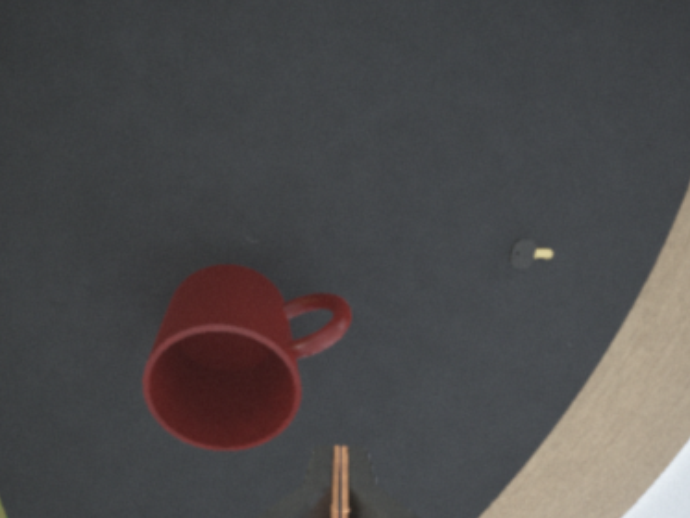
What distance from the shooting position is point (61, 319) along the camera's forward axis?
0.22m

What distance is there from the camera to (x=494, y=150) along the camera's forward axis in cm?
25.0

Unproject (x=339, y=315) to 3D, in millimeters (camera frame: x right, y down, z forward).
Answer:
(-3, 29, 204)

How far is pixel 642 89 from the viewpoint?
25.5cm

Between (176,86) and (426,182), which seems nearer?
(176,86)

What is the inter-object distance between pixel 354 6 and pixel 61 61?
0.571ft

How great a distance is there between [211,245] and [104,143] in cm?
9.3

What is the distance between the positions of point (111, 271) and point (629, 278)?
447mm

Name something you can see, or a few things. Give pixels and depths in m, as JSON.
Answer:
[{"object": "mug", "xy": [228, 369], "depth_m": 0.259}]

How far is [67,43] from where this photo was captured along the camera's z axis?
0.553 ft

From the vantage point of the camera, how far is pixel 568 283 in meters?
0.31

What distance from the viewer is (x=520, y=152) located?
254 millimetres

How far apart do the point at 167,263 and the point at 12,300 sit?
0.13 meters

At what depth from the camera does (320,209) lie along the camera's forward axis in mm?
240

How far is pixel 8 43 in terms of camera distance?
0.509 ft

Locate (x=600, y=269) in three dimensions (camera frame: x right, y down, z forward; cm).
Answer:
(23.4, 0.2, 30.9)

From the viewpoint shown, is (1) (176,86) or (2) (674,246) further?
(2) (674,246)
